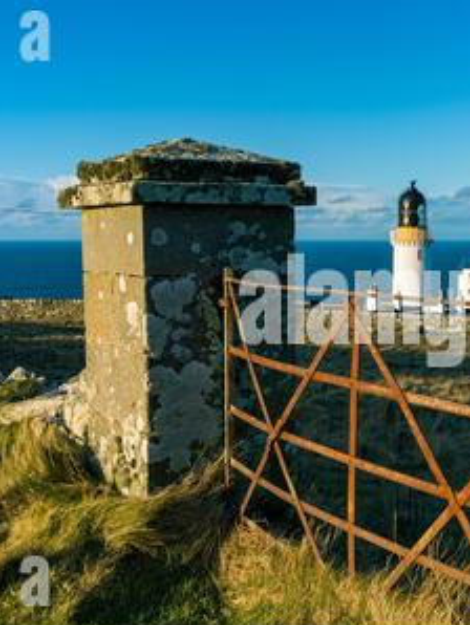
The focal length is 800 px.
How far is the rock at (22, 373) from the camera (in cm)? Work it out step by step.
Endpoints: (6, 376), (35, 376)
True span ≈ 28.1 cm
Span in pixels = 35 − 6 = 29 px
Distance from the camera = focal length × true span ÷ span in pixels = 800 × 28.1 ÷ 29 = 775.2 cm
